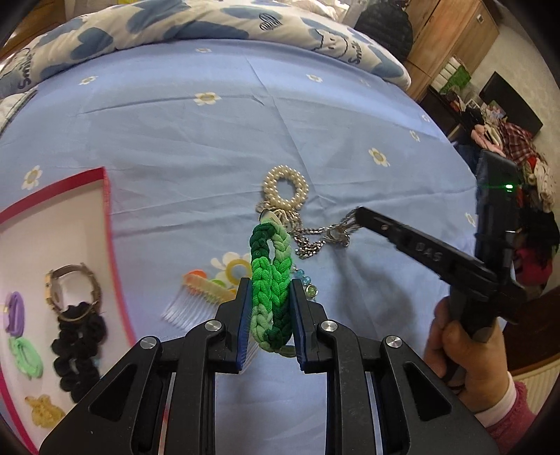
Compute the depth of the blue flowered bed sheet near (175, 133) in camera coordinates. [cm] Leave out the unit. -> 25.3
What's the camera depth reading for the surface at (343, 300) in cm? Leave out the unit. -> 20.0
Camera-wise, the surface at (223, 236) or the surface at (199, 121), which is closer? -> surface at (223, 236)
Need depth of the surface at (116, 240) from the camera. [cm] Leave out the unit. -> 17.1
